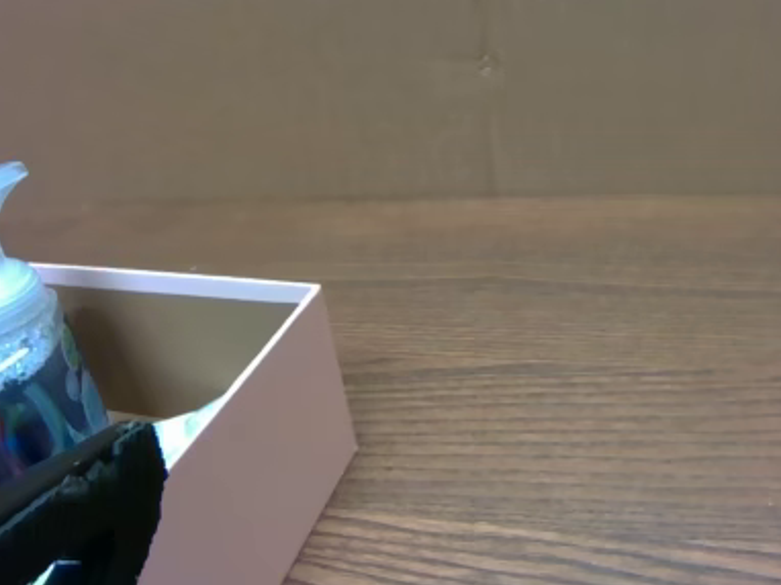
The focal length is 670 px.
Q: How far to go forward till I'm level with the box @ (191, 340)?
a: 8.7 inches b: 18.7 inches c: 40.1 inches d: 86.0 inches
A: a
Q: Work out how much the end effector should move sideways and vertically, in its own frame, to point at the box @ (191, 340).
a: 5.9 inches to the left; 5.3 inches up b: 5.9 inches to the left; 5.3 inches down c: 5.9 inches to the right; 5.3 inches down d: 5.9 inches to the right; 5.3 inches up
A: b
